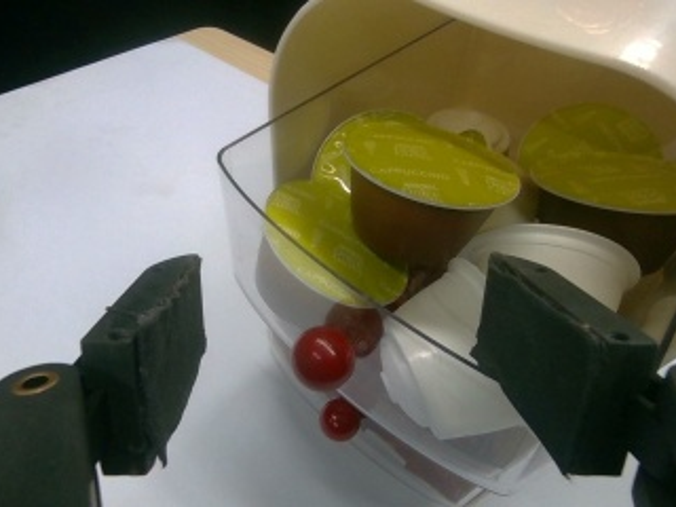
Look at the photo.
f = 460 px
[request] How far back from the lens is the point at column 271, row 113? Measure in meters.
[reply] about 0.149 m
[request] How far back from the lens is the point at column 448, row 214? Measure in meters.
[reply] about 0.153 m
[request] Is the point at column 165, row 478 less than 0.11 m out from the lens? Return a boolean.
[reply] false
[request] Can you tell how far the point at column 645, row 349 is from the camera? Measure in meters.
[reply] about 0.069 m
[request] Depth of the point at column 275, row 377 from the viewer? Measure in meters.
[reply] about 0.263 m
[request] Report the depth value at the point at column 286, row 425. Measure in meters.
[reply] about 0.245 m
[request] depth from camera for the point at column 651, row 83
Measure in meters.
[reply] about 0.084 m
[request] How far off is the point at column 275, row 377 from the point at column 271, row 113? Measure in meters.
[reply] about 0.164 m
